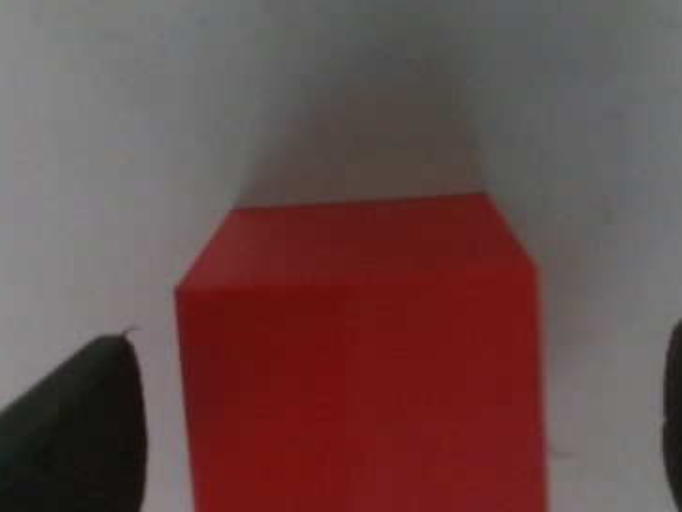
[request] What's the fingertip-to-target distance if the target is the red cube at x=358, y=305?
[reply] 1.4 cm from the fingertips.
